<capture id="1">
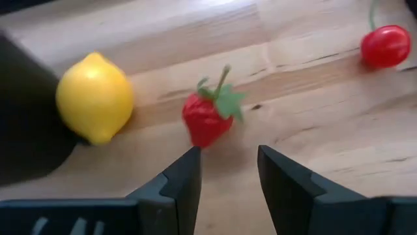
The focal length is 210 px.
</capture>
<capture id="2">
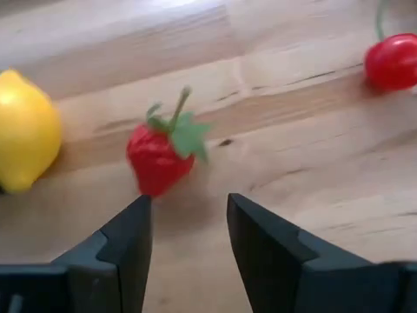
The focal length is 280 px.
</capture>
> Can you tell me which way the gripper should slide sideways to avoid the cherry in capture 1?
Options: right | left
left
